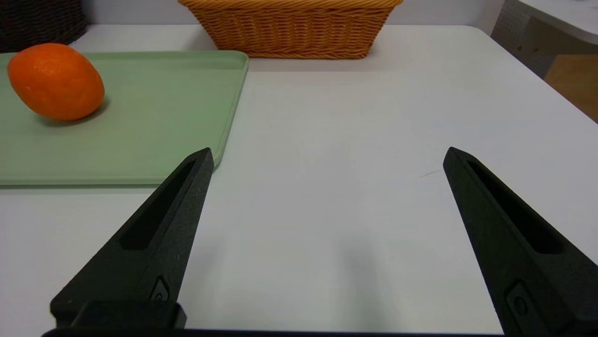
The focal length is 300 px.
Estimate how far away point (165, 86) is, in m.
0.387
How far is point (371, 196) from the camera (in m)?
0.251
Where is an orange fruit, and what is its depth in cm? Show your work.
Pixel: (56, 81)
Opposite edges: (27, 105), (85, 57)
Size in the image = √((85 - 27)² + (105 - 57)²) = 75 px
Physical size ≈ 7.2 cm
Distance = focal length · physical size / size in the image = 300 · 7.2 / 75 = 28.8 cm
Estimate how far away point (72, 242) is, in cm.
21.8
